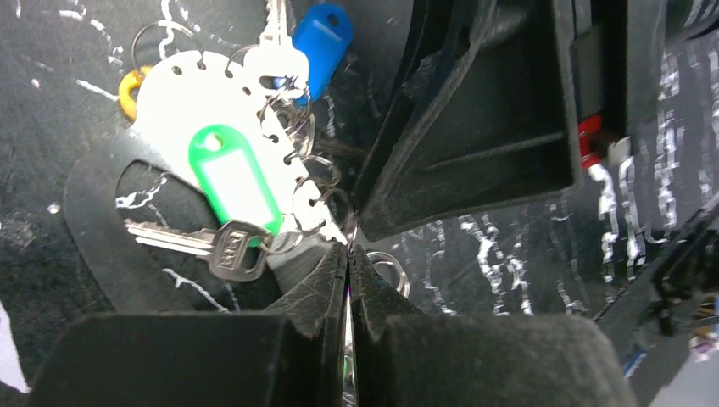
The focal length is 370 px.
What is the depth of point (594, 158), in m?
0.124
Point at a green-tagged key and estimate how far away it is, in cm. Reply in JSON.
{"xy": [223, 160], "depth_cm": 13.0}
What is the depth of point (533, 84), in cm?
10.9
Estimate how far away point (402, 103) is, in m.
0.141
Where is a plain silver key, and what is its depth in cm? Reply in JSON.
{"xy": [218, 246], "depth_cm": 13.6}
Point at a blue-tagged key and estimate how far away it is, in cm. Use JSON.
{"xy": [323, 33], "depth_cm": 15.5}
